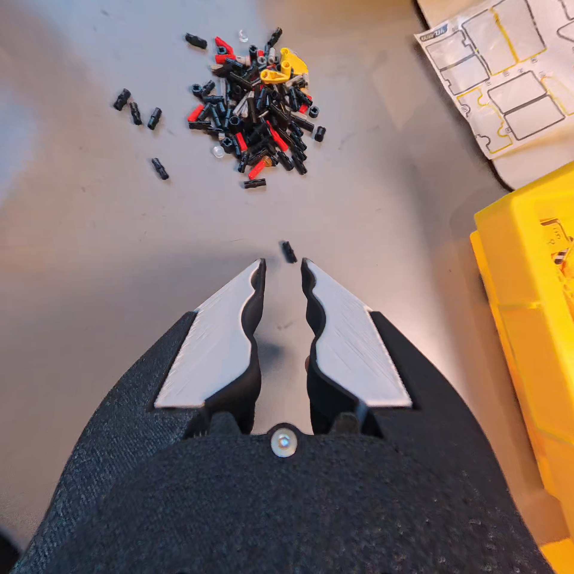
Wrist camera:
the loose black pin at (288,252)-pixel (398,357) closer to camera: Pixel (398,357).
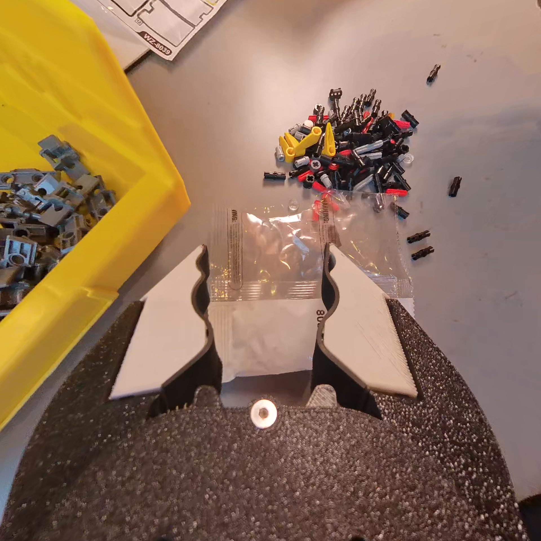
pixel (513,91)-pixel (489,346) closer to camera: Pixel (489,346).
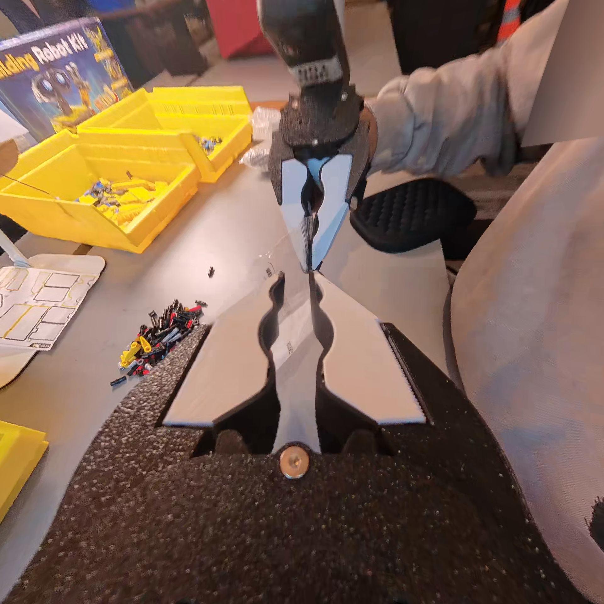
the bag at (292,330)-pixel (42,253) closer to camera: The bag at (292,330).
